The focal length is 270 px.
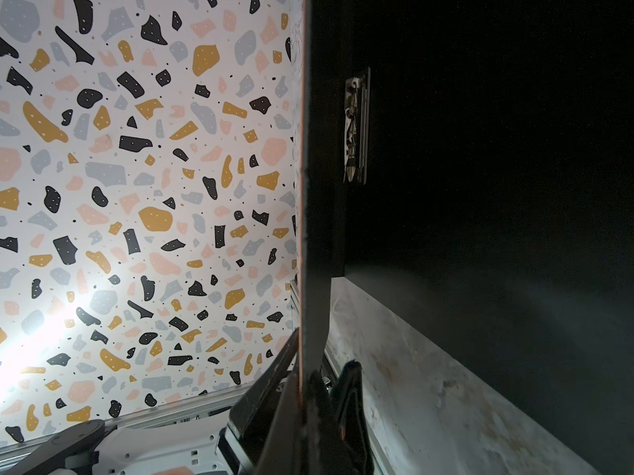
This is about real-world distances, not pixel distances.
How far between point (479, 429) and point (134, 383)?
0.782 m

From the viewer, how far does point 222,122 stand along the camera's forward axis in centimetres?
55.1

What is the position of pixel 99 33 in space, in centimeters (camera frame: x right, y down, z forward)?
(-38.4, -33.7, 44.7)

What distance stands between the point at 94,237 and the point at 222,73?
1.371 ft

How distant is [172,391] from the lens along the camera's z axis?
2.299 ft

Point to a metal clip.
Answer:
[356,128]

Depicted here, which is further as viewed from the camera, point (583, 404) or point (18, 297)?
point (18, 297)

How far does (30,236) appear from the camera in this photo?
1.655 ft

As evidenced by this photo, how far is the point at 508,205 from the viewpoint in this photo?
135 mm

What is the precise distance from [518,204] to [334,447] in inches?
5.06

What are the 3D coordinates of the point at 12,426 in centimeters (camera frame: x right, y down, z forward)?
(-71.9, 41.9, 59.7)

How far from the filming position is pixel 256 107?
1.844ft

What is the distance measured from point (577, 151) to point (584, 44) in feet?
0.118

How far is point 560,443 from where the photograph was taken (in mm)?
134

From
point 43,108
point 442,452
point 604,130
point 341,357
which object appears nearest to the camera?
point 604,130

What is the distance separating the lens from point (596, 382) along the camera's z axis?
4.55 inches

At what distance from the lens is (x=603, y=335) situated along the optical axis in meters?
0.111

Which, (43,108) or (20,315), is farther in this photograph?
(20,315)
